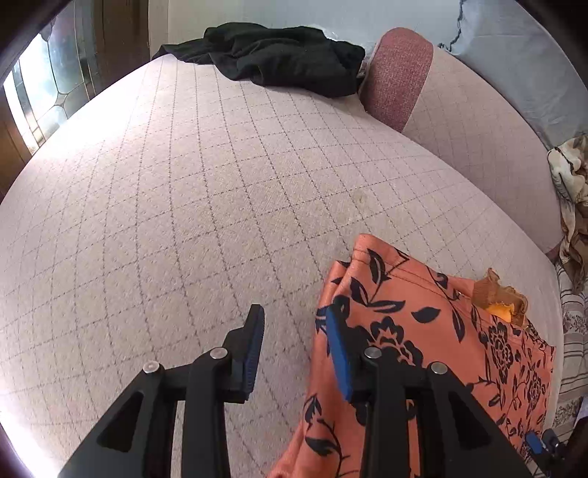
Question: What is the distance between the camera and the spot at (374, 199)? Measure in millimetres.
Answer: 228 millimetres.

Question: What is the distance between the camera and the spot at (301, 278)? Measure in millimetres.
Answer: 171 millimetres.

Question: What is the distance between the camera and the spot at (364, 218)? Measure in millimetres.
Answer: 213 millimetres.

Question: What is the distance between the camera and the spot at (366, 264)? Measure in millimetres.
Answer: 149 millimetres.

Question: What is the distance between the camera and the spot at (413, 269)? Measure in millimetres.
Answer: 155 millimetres.

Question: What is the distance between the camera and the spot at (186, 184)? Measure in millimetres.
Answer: 186 millimetres.

